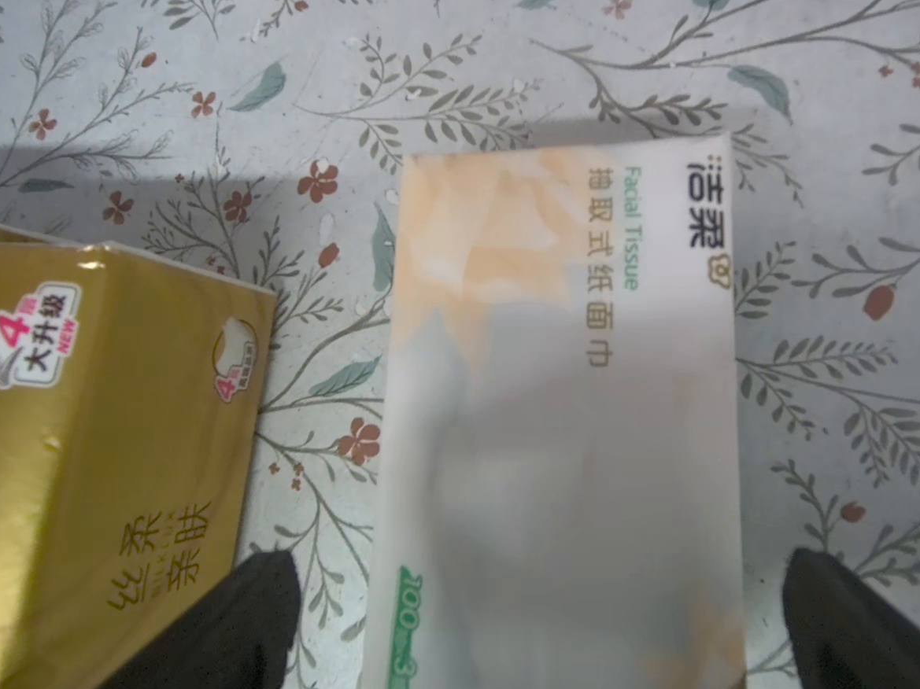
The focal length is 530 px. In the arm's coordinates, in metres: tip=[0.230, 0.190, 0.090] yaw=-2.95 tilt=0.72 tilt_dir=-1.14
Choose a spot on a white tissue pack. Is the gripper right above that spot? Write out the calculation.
White tissue pack: at (559, 624)
Where the gripper would land: (566, 552)
Gap right in the image ≈ -0.002 m
Gap up in the image ≈ -0.014 m
Image right, in the arm's axes = (cos(yaw), sin(yaw)) = (cos(-2.95), sin(-2.95)) = (-0.982, -0.190)
Image up, in the arm's axes = (-sin(yaw), cos(yaw)) = (0.190, -0.982)
Move = gap right * image right + gap up * image up = -0.002 * (-0.982, -0.190) + (-0.014) * (0.190, -0.982) = (-0.001, 0.014) m
Goal = tip + move = (0.230, 0.190) + (-0.001, 0.014) = (0.229, 0.204) m
Distance to move = sqrt((-0.001)^2 + 0.014^2) = 0.014 m
Lined up (within 0.02 m)? 0.014 < 0.02, so yes
